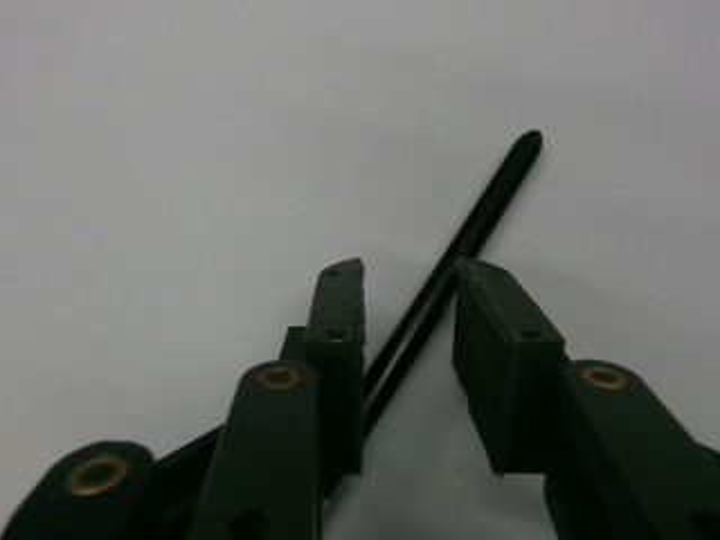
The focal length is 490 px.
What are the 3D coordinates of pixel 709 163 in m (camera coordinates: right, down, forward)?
(0.092, -0.028, 0.126)

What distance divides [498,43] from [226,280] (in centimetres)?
10.6

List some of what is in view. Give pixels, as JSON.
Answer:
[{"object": "slim black stick", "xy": [455, 259]}]

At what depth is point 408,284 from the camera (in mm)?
117

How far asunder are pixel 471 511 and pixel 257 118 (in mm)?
113

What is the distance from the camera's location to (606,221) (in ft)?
0.397

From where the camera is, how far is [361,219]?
12.4 centimetres

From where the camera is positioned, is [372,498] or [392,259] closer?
[372,498]

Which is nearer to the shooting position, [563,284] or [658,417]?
[658,417]

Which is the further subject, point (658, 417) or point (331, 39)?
point (331, 39)

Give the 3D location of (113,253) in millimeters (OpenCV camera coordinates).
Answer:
(-62, -4, 124)

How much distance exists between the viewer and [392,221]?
12.4cm

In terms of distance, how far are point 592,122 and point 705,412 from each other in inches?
3.07

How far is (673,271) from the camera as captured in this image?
11.5 centimetres

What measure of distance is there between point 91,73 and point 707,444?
188 millimetres

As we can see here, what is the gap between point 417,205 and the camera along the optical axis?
125 millimetres

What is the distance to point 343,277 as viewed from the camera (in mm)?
90

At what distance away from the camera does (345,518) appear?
98 millimetres
